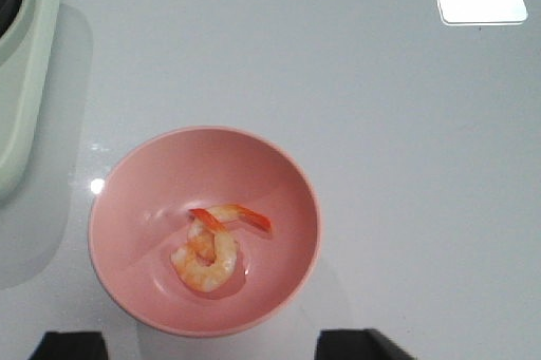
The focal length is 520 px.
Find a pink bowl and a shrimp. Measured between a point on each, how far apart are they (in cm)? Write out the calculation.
Pink bowl: at (187, 168), depth ≈ 34.2 cm
Shrimp: at (204, 278), depth ≈ 33.1 cm
Offset across the image ≈ 7.2 cm
Depth offset = 34.2 − 33.1 = 1.1 cm
Distance = √(offset across the image² + depth offset²) = √(7.2² + 1.1²) = 7.3 cm
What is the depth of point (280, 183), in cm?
32.7
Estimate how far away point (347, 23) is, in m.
0.443
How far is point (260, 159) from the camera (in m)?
0.328
